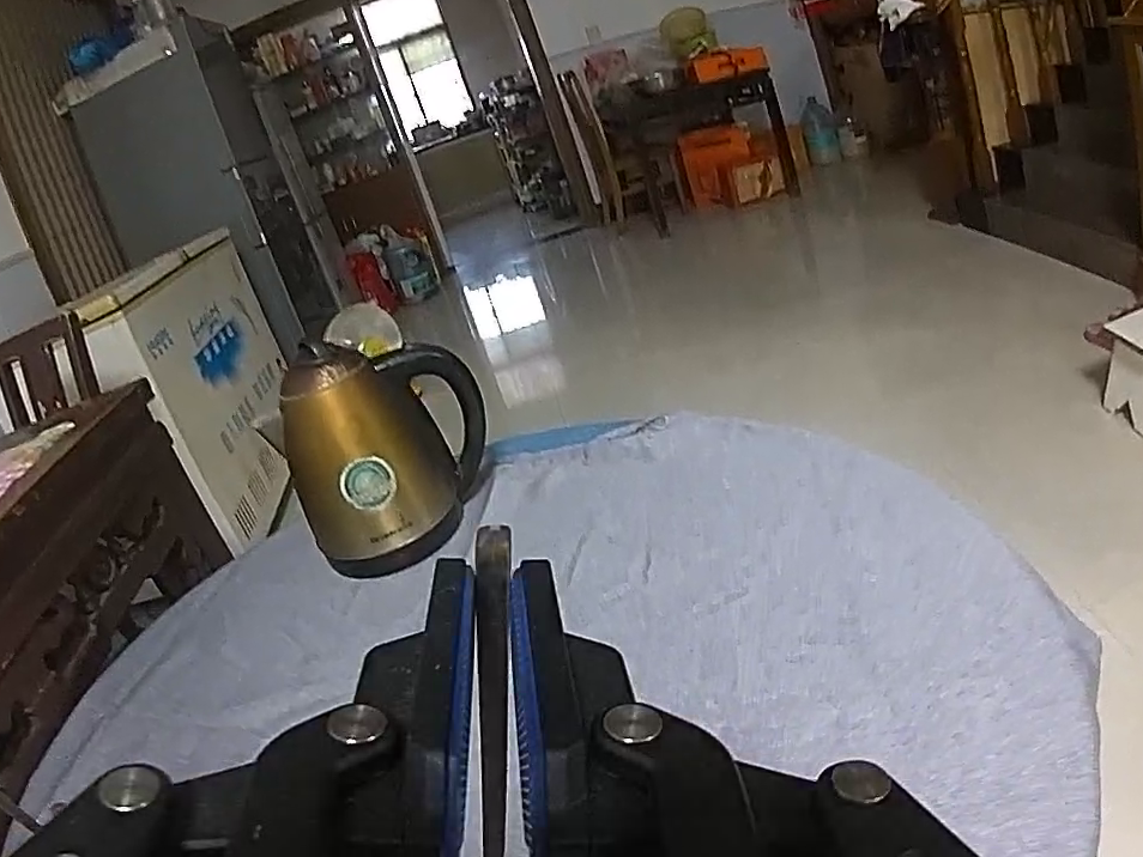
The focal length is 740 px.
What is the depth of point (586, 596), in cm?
58.5
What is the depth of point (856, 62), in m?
3.932
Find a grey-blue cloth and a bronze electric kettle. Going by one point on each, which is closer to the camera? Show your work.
Grey-blue cloth: at (786, 589), depth ≈ 50.1 cm
Bronze electric kettle: at (381, 481), depth ≈ 68.7 cm
Compare the depths: 50.1 < 68.7
Closer: grey-blue cloth
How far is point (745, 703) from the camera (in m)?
0.424
